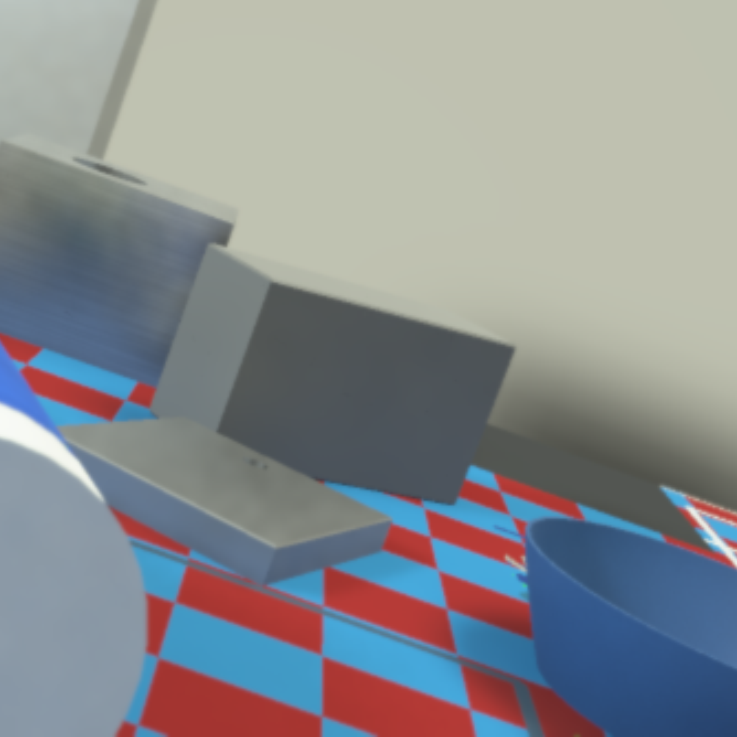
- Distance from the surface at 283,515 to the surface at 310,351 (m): 0.080 m
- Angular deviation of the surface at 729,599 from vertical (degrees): 24 degrees
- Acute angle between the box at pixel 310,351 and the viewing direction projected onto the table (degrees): 51 degrees
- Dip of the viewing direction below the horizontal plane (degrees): 9 degrees
